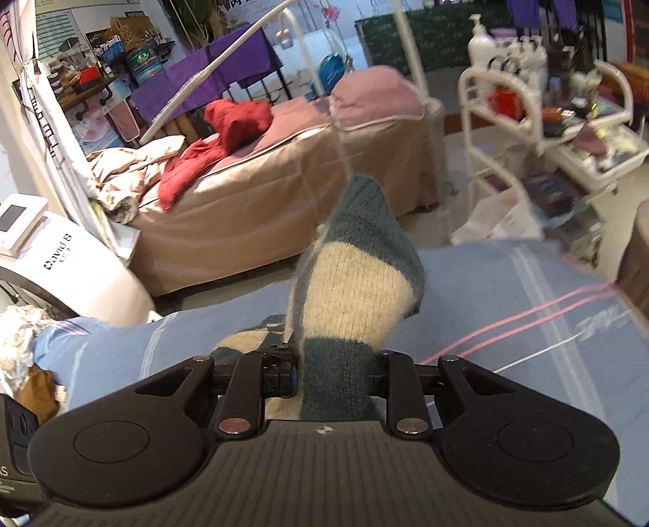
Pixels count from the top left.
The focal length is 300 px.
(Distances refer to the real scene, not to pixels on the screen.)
Q: Please give distance of the spot at 396,88 from the spot at 235,259.
A: ~86.5 centimeters
Q: Quick one: depth of the spot at 235,259?
A: ~112.9 centimeters
Q: Estimate depth: the red garment near 235,122.
A: ~84.8 centimeters
Q: What is the distance between the red garment near 235,122 and the spot at 487,52, measured point to point?
A: ~75.6 centimeters
